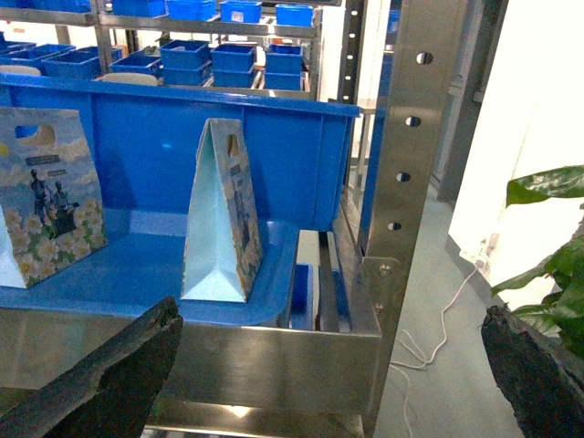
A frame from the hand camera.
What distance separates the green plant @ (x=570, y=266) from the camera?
870 millimetres

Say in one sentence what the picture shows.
The picture shows a gripper's view of two bags standing on a blue, metal-framed surface in front of shelves of blue bins.

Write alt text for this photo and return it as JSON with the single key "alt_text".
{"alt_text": "Two upright bags on a blue surface with a metal frame, with blue bins behind, green leaves at the right and dark gripper fingers in the lower corners."}

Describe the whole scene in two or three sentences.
Two upright bags, one with a floral print, stand on a blue surface framed by metal, with a tall metal post full of round holes beside them. Stacks of blue bins sit on shelving in the background, and green leaves poke in at the right over a grey floor with a white cord on it. Two dark gripper fingers reach in from the lower corners.

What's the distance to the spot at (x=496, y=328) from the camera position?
95 millimetres

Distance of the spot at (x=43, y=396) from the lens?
65 millimetres

